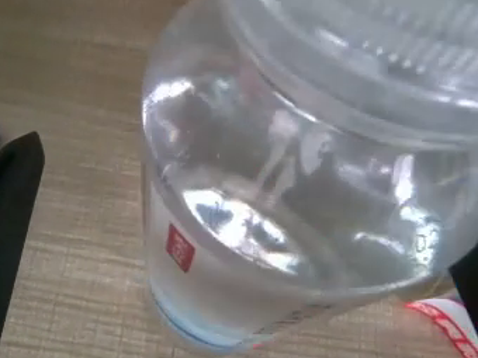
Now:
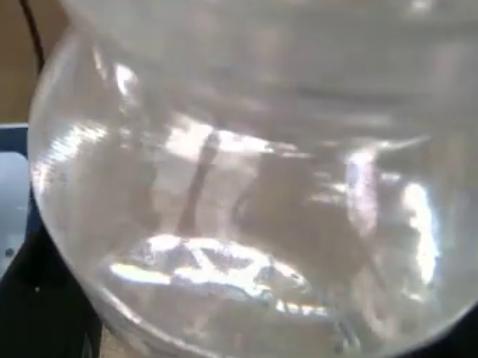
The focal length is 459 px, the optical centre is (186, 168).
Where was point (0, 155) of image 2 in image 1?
out of view
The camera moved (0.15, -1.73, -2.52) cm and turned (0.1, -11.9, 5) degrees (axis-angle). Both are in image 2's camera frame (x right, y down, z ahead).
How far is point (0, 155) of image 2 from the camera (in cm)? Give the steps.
Same point in image 1: out of view, so can't triangulate
Depth ≈ 21.9 cm
